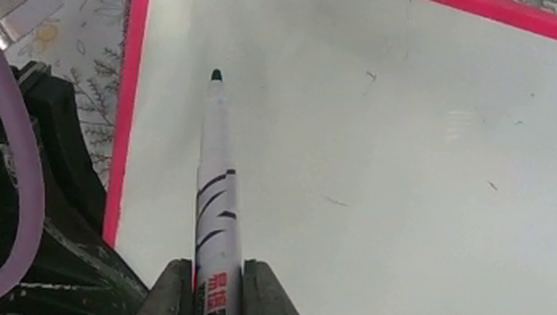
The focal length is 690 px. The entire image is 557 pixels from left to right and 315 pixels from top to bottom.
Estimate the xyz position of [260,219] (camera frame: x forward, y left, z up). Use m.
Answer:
(0.270, 0.008, -0.024)

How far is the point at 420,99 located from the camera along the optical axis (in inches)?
9.17

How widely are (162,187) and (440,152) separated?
4.26 inches

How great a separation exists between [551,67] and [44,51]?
1.025 feet

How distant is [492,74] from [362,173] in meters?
0.056

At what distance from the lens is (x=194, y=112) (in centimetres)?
25.4

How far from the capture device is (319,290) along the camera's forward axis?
281 mm

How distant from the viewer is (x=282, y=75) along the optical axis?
0.239 m

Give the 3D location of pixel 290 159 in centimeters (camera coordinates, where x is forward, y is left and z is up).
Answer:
(25.4, -0.4, -0.1)

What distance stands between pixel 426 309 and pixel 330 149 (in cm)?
7.8

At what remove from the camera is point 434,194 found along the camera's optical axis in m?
0.248

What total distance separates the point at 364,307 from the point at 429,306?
0.026 metres

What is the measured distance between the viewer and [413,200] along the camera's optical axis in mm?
251

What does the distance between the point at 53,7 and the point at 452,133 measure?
14.4 cm

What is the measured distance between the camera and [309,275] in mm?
278

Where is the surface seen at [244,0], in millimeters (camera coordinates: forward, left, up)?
(229, 12, 51)

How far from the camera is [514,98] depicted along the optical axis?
8.89 inches

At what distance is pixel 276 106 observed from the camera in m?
0.245

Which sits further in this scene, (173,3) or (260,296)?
(173,3)
